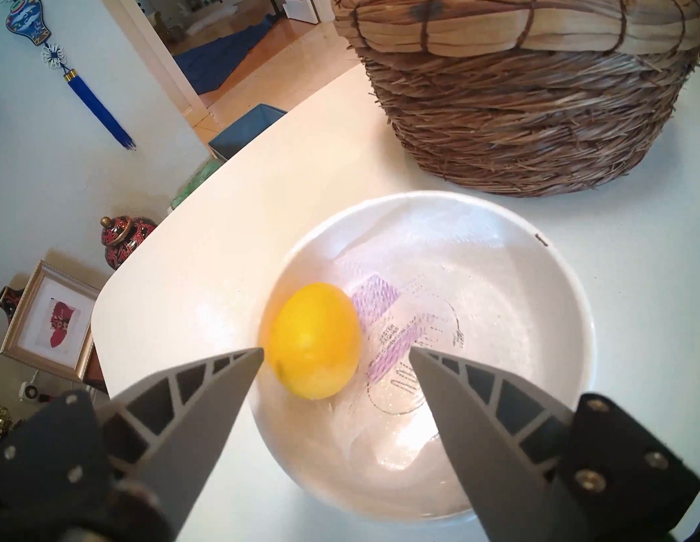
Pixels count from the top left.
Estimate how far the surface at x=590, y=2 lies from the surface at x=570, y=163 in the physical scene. 3.5 inches
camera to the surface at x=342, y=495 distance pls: 4.1 inches
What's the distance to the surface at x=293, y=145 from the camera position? 12.3 inches
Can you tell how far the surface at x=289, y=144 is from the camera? 12.4 inches
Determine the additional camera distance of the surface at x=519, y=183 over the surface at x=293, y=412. 2.0 inches
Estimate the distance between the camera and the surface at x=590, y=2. 3.6 inches
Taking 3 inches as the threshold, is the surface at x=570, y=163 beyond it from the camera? yes
